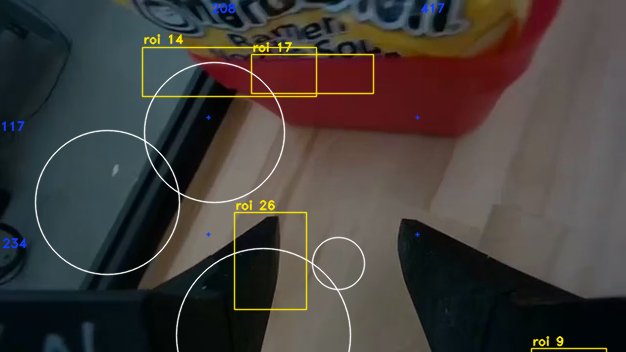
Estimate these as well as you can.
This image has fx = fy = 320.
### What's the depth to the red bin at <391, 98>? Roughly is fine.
Approximately 0.11m.

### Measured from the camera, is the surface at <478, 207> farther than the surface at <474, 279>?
Yes.

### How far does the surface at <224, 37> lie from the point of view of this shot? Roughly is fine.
Approximately 0.10m.

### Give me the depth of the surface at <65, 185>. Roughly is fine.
Approximately 1.52m.

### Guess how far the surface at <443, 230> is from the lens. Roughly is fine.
Approximately 0.13m.

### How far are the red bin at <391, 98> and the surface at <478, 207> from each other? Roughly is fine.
Approximately 0.06m.

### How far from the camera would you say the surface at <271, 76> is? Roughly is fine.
Approximately 0.12m.

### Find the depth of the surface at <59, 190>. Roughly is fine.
Approximately 1.53m.

